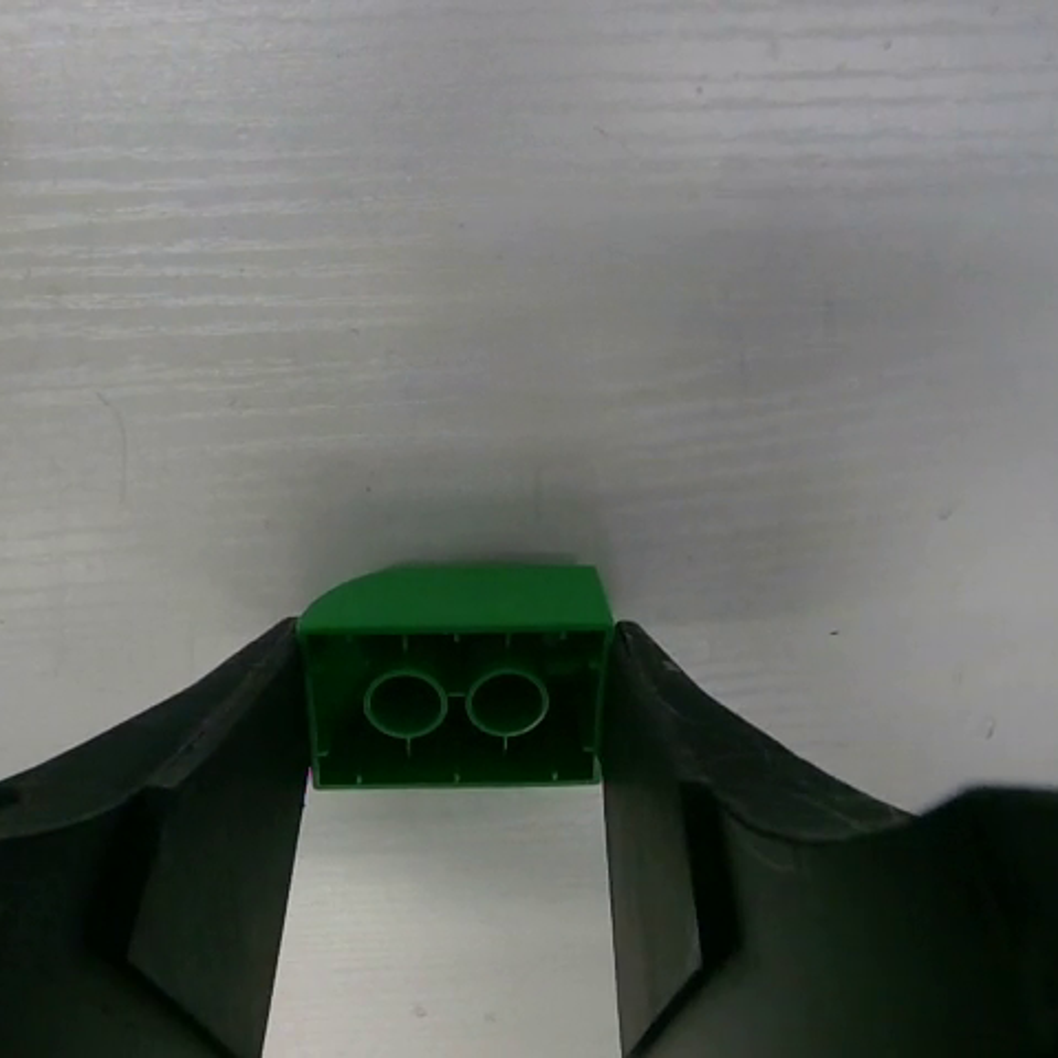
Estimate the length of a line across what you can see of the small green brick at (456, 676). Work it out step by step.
True size ≈ 3.5 cm
Endpoints: (454, 564), (458, 783)
Size in the image = sqrt((458 - 454)^2 + (783 - 564)^2) = 219 px
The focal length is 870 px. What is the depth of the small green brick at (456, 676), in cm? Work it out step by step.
Depth = focal length * true size / size in the image = 870 * 3.5 / 219 = 13.9 cm
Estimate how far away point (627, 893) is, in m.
0.098
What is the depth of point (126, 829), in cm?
6.8
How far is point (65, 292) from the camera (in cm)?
12.6
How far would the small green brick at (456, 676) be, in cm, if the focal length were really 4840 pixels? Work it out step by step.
Depth = focal length * true size / size in the image = 4840 * 3.5 / 219 = 77.4 cm
